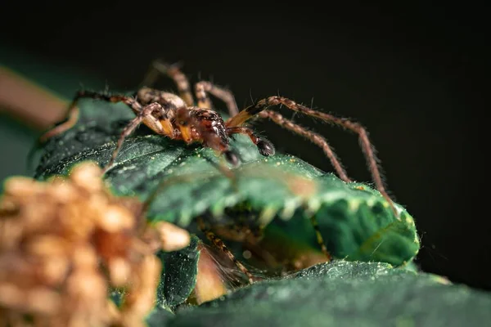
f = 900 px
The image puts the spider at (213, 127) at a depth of 3 inches.
